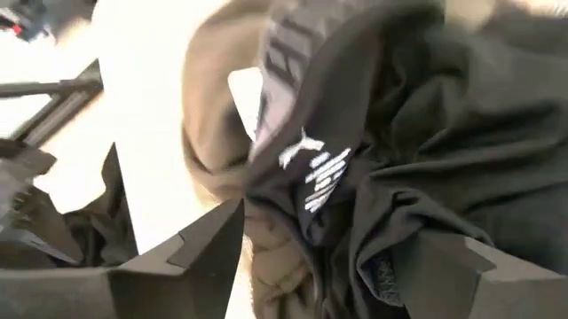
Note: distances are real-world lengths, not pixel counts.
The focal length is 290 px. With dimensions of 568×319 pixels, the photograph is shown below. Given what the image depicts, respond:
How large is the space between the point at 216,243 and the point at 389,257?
56 mm

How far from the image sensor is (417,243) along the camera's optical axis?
78 mm

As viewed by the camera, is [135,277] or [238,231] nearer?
[135,277]

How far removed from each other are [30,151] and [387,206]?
324 millimetres

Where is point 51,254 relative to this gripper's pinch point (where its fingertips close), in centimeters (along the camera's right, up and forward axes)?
(-24.3, -7.4, 17.3)

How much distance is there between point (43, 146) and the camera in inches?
23.15

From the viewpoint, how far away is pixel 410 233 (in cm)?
8.1

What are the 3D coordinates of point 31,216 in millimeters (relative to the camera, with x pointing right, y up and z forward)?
(-242, -52, 271)

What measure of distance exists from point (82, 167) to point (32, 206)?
28.3 centimetres

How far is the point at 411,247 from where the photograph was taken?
8.1cm

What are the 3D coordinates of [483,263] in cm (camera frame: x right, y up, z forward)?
(4.3, -2.2, 6.1)

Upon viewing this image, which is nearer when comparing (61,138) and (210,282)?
(210,282)

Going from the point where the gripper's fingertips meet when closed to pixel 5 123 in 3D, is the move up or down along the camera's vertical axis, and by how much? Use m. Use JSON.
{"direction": "up", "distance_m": 0.103}

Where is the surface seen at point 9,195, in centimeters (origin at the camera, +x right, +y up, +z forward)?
(-24.0, -2.9, 24.7)

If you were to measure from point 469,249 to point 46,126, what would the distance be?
743 mm

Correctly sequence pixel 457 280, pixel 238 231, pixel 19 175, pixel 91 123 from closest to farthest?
pixel 457 280 → pixel 238 231 → pixel 19 175 → pixel 91 123

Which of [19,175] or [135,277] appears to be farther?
[19,175]

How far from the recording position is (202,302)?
0.215 feet

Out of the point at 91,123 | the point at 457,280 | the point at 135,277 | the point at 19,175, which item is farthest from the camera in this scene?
the point at 91,123

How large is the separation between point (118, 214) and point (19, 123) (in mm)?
418

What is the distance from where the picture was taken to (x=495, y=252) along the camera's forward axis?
6.6 centimetres

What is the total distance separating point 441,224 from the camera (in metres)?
0.081

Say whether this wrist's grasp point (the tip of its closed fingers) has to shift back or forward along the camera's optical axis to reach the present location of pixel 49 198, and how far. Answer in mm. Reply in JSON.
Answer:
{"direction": "forward", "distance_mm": 181}

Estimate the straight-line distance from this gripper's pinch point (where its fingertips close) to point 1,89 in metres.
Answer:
0.582

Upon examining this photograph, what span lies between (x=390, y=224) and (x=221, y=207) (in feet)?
0.177

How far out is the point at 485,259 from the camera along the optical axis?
63 mm

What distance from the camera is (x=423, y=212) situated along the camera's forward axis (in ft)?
0.278
